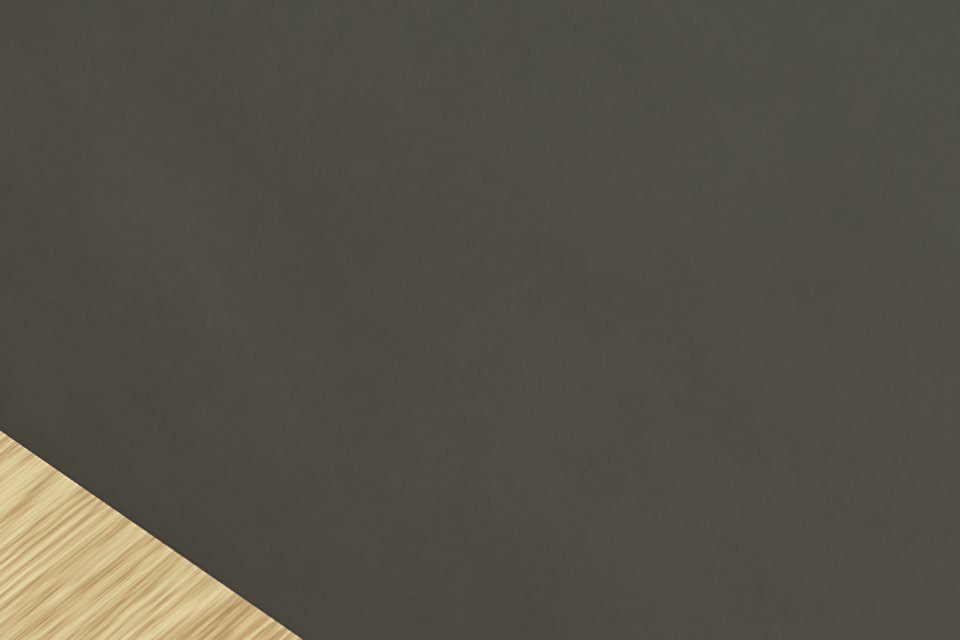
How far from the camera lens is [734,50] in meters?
0.289

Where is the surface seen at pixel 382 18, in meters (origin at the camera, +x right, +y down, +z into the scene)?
(-0.014, -0.043, 0.333)

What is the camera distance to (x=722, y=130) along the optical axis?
0.297 m

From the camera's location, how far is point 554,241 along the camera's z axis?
333 mm

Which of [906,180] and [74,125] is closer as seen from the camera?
[906,180]

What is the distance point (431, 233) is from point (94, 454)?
0.471 feet

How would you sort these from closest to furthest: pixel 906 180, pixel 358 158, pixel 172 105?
1. pixel 906 180
2. pixel 358 158
3. pixel 172 105

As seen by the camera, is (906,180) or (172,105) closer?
(906,180)

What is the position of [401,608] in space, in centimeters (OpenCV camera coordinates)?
(-1.4, 5.2, 41.8)

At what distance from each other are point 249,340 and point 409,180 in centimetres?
6.8

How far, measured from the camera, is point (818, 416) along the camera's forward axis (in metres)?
0.314

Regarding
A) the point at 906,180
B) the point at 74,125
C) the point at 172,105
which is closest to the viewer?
the point at 906,180

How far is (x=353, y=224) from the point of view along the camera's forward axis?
365mm

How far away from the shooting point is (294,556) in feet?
1.428

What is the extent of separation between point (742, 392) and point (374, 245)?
0.071 m

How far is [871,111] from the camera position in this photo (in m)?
0.278

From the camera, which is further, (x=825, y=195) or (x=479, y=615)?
(x=479, y=615)

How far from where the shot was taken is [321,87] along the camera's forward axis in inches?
13.84

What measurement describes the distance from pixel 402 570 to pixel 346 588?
2.1 cm

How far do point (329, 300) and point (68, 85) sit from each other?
6.3cm

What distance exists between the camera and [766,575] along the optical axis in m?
0.340

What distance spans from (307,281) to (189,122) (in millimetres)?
33

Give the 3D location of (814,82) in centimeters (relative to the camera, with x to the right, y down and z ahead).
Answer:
(4.1, -2.9, 28.2)
